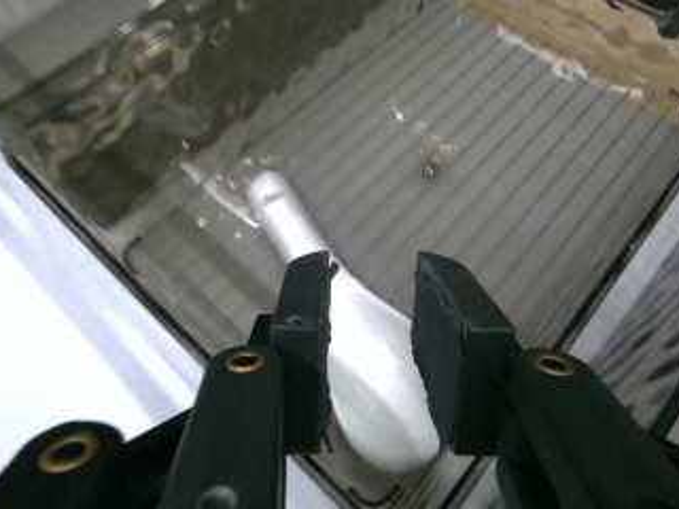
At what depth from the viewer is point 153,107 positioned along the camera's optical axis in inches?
7.06

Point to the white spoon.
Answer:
(351, 350)

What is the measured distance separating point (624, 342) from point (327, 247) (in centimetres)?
11.9

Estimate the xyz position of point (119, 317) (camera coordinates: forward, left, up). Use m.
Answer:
(0.188, 0.091, -0.026)

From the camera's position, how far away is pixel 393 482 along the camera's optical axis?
16.4 cm

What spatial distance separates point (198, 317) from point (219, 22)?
117 mm

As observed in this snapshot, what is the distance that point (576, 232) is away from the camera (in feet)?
0.674

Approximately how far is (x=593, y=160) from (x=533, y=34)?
8.6cm

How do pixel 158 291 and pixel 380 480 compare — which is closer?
pixel 380 480

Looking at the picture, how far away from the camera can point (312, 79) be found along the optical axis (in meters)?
0.240

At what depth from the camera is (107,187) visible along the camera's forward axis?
19.7 cm

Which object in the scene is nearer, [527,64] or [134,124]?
[134,124]

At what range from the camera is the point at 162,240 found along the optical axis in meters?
0.202

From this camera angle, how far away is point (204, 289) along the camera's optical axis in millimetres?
193

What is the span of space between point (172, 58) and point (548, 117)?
180 mm

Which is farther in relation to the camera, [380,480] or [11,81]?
[11,81]

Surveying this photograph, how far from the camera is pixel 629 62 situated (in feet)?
0.799

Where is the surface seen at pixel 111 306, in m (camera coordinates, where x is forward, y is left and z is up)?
(0.190, 0.095, -0.022)
